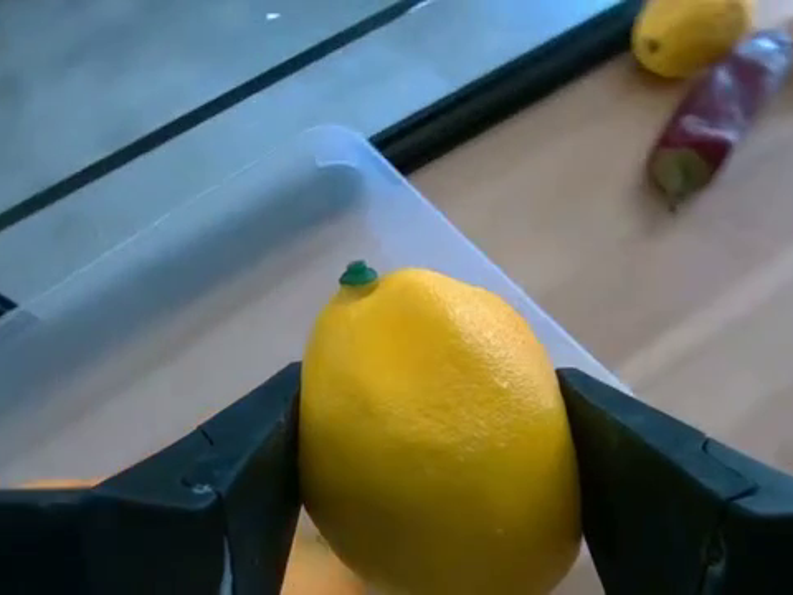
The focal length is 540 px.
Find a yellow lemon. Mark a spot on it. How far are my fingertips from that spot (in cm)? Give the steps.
Where the fingertips would meet: pixel (436, 396), depth: about 11.0 cm
Yellow lemon: pixel (435, 433), depth: about 8.0 cm
Ahead = object depth - fingertip depth = 8.0 - 11.0 = -3.0 cm
Right of the fingertips: about -0.3 cm
Down from the fingertips: about 0.1 cm
Total distance = sqrt(ahead^2 + right^2 + down^2) = sqrt((-3.0)^2 + (-0.3)^2 + 0.1^2) = 3.0 cm
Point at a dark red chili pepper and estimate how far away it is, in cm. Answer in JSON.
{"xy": [712, 114], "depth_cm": 24.9}
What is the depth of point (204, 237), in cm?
26.0
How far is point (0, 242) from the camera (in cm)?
145.0
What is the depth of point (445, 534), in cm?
7.8
